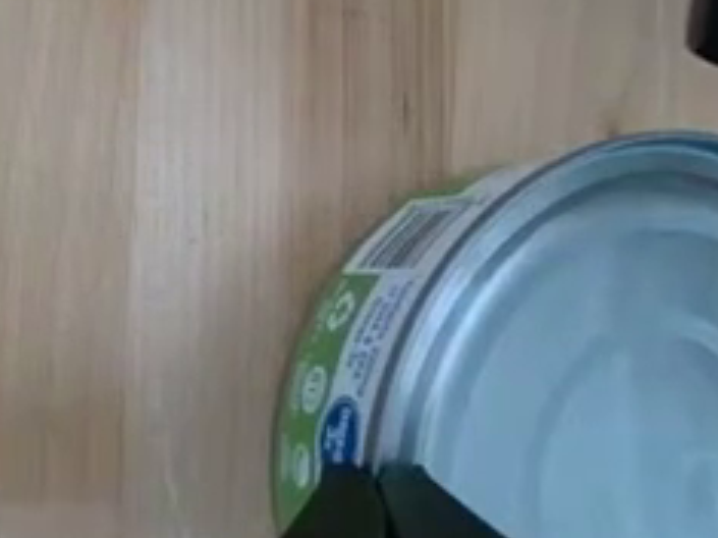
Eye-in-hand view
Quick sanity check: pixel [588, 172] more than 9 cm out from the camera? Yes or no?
Yes.

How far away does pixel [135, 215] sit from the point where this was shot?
I'd say 12.6 cm.

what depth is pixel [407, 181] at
Close to 14.3 cm.

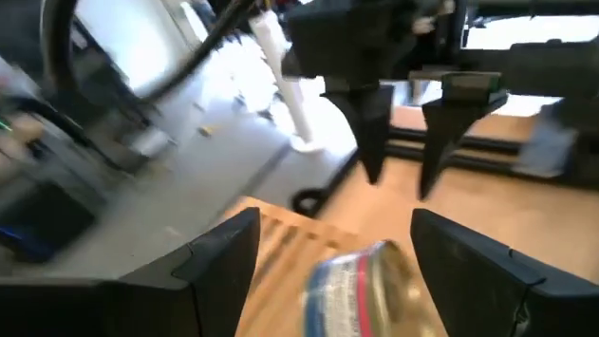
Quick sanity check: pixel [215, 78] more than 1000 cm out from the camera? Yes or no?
No.

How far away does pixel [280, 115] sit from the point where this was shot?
I'd say 291.6 cm.

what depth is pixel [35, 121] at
Close to 236.7 cm.

